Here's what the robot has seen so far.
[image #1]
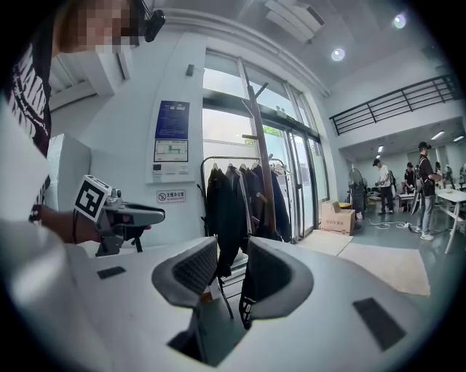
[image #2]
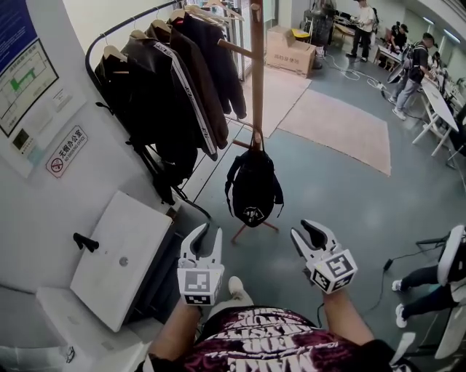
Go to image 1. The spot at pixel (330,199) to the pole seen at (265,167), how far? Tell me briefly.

Close to 3641 mm.

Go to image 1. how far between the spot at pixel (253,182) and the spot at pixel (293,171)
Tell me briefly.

Roughly 1511 mm.

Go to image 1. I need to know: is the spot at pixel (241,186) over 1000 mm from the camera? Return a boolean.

false

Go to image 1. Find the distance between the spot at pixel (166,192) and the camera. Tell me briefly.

848 mm from the camera.

